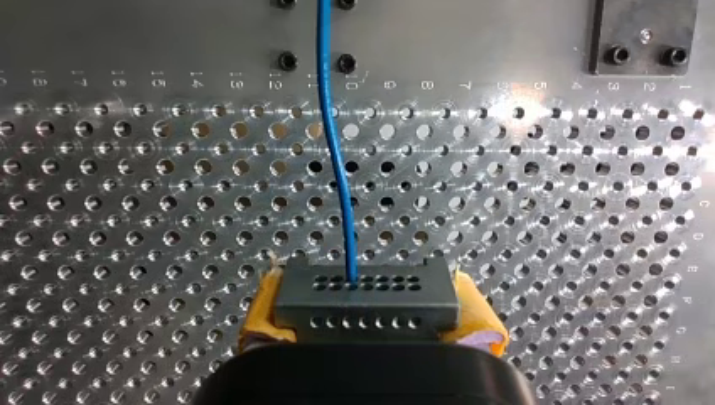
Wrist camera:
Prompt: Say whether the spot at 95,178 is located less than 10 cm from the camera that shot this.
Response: Nope

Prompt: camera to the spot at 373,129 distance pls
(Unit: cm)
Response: It's 27.4 cm away.

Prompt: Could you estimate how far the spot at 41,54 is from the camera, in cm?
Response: That's 25.7 cm.

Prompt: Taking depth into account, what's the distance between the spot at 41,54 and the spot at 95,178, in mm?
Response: About 66 mm.

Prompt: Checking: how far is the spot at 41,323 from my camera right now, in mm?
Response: 294 mm from the camera.

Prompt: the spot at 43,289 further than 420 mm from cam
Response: Nope

